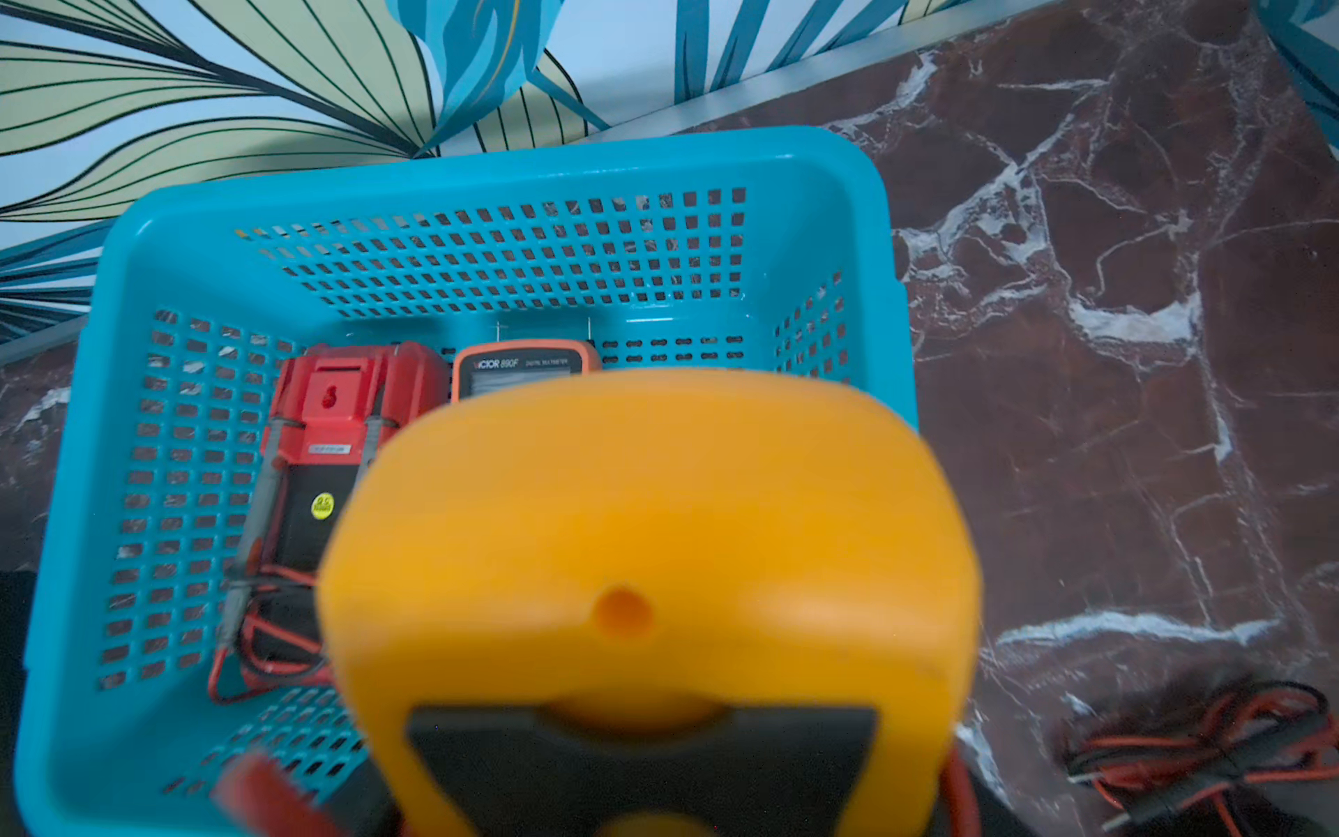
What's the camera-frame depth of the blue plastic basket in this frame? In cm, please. Around 23.6 cm.
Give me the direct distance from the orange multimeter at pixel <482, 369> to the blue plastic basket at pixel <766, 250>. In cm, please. Looks like 15.8 cm.
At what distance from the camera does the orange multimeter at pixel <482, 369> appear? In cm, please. About 25.1 cm.
